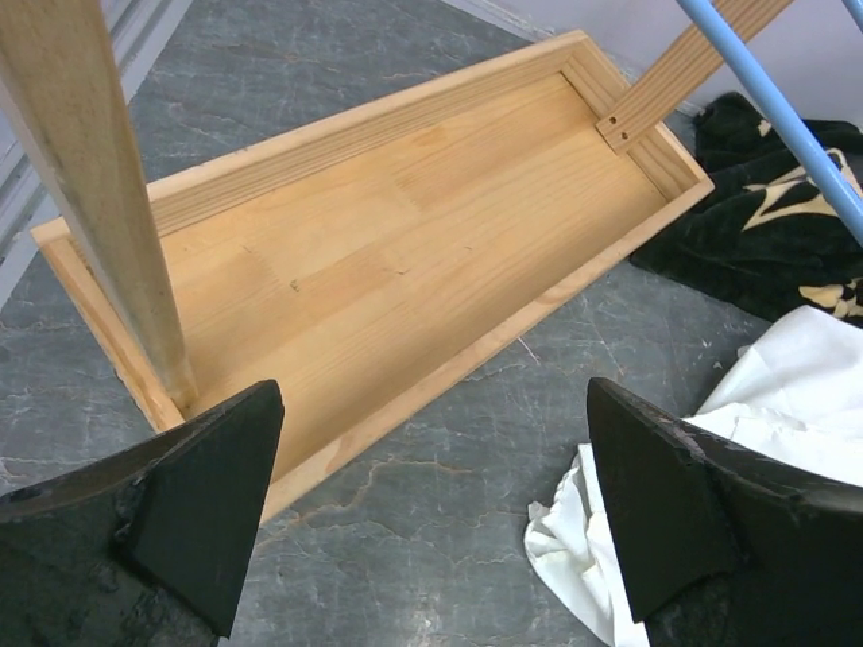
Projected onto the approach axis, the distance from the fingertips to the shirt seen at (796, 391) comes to 16.1 centimetres.
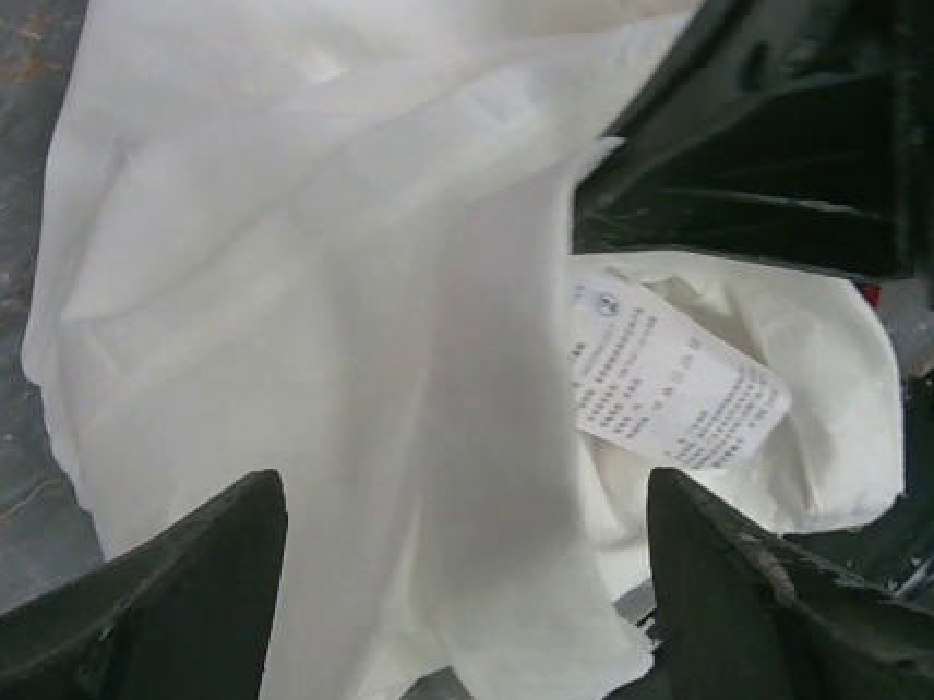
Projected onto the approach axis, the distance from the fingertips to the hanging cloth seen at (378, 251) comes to 9.2 centimetres.
